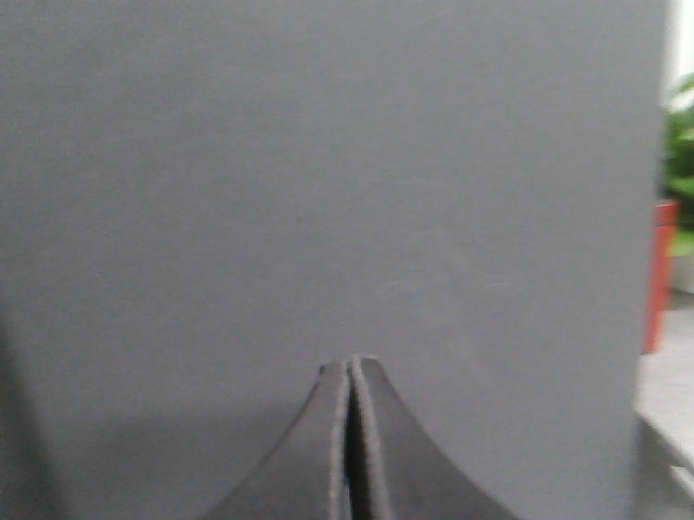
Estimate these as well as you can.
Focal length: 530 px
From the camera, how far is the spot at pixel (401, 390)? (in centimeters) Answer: Approx. 33.4 centimeters.
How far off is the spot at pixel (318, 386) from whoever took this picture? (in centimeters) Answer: Approx. 9.6 centimeters.
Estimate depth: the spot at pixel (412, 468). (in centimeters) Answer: Approx. 7.3 centimeters.
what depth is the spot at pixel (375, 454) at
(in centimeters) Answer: Approx. 7.6 centimeters.
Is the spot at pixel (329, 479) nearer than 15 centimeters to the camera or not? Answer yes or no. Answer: Yes.
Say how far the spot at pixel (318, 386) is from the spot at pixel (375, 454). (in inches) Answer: Approx. 0.9 inches.
